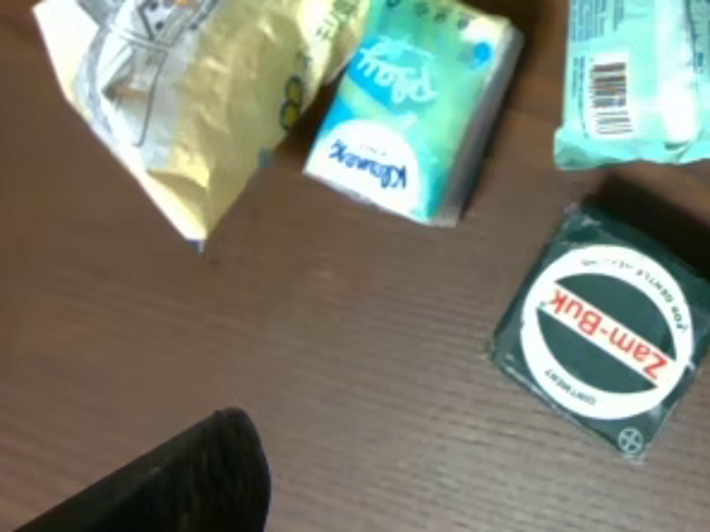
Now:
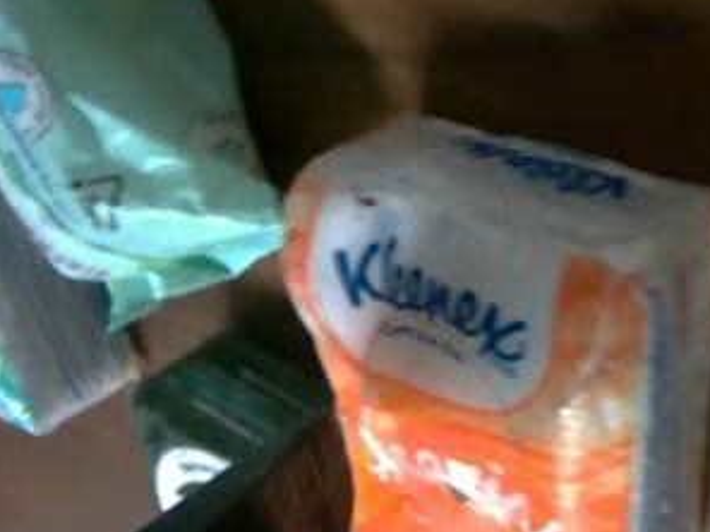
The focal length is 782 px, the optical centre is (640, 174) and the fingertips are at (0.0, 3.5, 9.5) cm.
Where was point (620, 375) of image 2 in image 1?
out of view
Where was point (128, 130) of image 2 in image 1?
out of view
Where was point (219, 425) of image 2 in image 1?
[642, 239]
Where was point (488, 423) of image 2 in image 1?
out of view
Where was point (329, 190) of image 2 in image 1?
out of view
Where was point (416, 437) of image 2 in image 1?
out of view
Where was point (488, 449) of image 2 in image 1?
out of view
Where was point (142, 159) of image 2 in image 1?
out of view
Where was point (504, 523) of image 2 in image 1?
out of view
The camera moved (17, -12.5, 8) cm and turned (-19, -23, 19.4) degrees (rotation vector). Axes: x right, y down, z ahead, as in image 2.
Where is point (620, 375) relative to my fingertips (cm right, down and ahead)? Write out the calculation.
Match in image 1: out of view, so can't triangulate
Depth ≈ 8.1 cm
Right of the camera = (x − centre x) × depth / focal length = (620 − 640) × 8.1 / 782 = -0.2 cm
Down from the camera = (y − centre y) × depth / focal length = (375 − 174) × 8.1 / 782 = 2.1 cm
From the fingertips = (right, down, depth) − fingertips = (-0.2, 2.1, 8.1) − (0.0, 3.5, 9.5) = (-0.2, -1.4, -1.4) cm
Between the fingers? no
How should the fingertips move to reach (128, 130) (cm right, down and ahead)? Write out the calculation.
Match in image 1: out of view, so can't triangulate
Depth ≈ 10.7 cm
Right of the camera = (x − centre x) × depth / focal length = (128 − 640) × 10.7 / 782 = -7.0 cm
Down from the camera = (y − centre y) × depth / focal length = (130 − 174) × 10.7 / 782 = -0.6 cm
From the fingertips = (right, down, depth) − fingertips = (-7.0, -0.6, 10.7) − (0.0, 3.5, 9.5) = (-7.0, -4.1, 1.2) cm
Between the fingers? no
